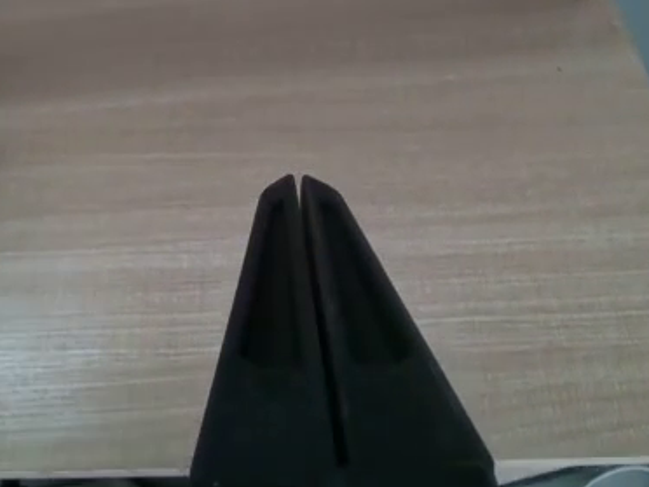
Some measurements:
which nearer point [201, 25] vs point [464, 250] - point [464, 250]
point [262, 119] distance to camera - 15.5 inches
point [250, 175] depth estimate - 14.7 inches
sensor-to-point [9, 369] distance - 12.1 inches
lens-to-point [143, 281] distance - 13.2 inches
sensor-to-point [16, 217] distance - 13.7 inches
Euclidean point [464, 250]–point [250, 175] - 5.6 inches
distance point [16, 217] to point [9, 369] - 4.0 inches
